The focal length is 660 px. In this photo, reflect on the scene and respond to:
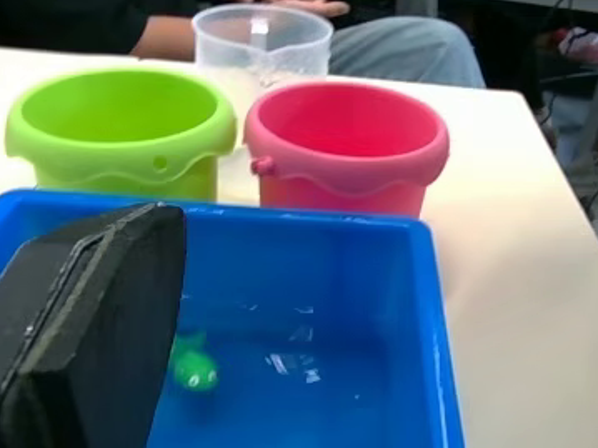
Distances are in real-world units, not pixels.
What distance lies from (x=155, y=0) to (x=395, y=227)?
0.789m

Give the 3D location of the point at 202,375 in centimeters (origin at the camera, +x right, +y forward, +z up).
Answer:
(-4.3, 29.1, -6.7)

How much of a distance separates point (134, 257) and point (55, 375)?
0.065 feet

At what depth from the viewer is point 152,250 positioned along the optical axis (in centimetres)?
8.3

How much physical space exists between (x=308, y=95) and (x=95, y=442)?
14.35 inches

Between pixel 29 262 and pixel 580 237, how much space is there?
0.435 metres

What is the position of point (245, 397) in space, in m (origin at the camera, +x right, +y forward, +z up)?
(-0.024, 0.289, -0.077)

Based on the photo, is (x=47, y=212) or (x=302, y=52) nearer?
(x=47, y=212)

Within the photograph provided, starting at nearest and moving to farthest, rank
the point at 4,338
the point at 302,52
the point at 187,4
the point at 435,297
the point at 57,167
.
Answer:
1. the point at 4,338
2. the point at 435,297
3. the point at 57,167
4. the point at 302,52
5. the point at 187,4

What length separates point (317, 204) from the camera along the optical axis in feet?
1.103

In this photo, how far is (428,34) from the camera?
36.54 inches

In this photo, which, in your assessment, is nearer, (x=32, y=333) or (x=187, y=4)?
(x=32, y=333)

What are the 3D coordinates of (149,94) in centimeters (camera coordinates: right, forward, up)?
(-9.2, 42.1, 8.0)

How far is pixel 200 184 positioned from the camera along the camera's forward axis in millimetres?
354

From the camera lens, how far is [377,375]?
303 mm

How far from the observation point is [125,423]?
72mm

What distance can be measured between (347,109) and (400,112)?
0.036 m

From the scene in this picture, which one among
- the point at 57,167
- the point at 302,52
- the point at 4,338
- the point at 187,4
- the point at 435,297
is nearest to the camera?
the point at 4,338

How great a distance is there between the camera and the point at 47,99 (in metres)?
0.389

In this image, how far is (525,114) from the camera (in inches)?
24.06

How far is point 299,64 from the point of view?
0.457m

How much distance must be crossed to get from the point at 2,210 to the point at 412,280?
184 mm
